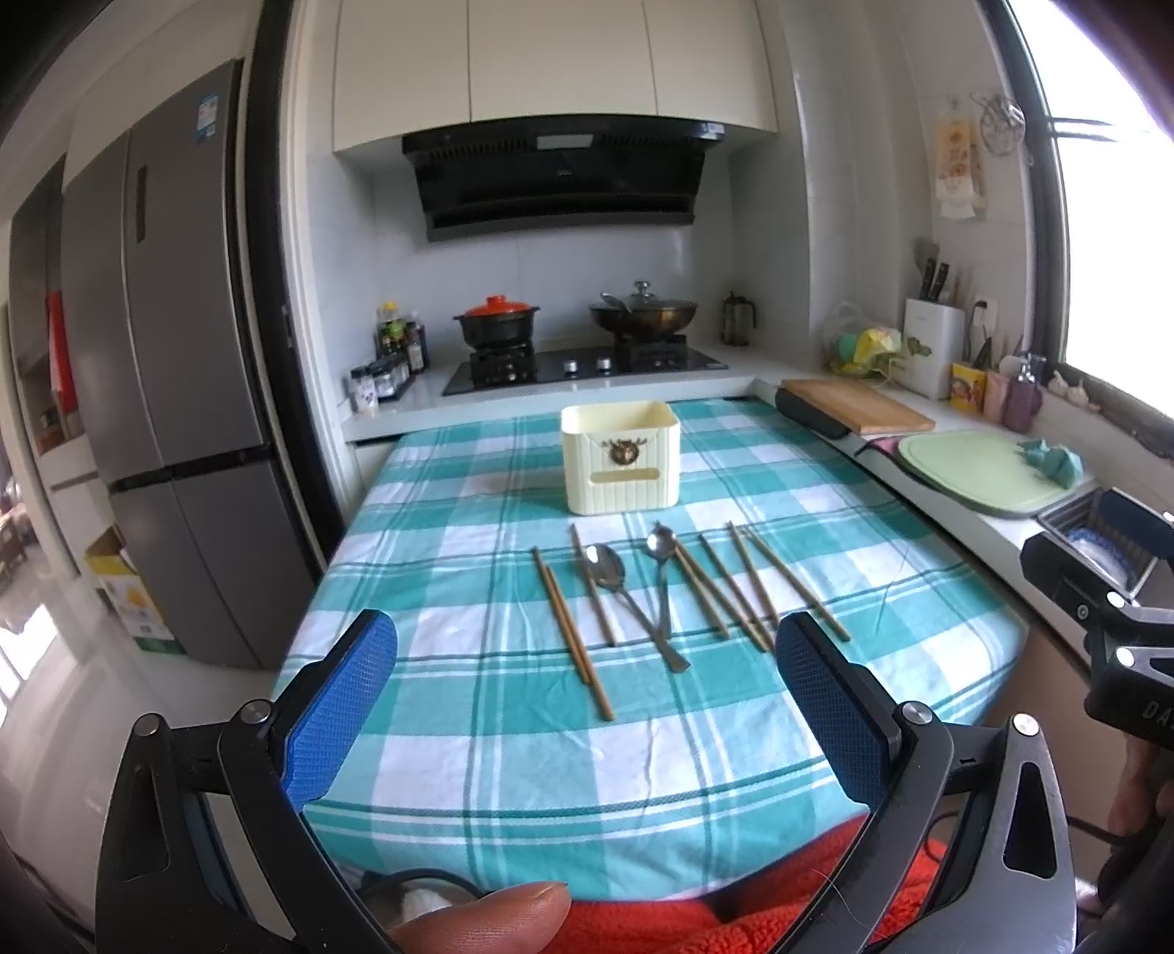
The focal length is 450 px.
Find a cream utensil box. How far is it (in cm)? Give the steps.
Location: (621, 452)
Opposite edges: (563, 461), (679, 453)
Span in the image = √((679 - 563)² + (461 - 453)²) = 116 px
Physical span ≈ 16.0 cm
Distance = focal length · physical span / span in the image = 450 · 16.0 / 116 = 62.1 cm
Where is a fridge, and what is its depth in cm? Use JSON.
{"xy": [213, 528], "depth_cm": 97.1}
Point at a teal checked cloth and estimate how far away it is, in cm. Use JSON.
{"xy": [483, 766], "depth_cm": 30.6}
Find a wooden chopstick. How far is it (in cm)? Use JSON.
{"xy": [800, 588], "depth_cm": 46.8}
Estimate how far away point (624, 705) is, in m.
0.357
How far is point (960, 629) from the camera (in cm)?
35.7
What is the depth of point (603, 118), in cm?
91.5
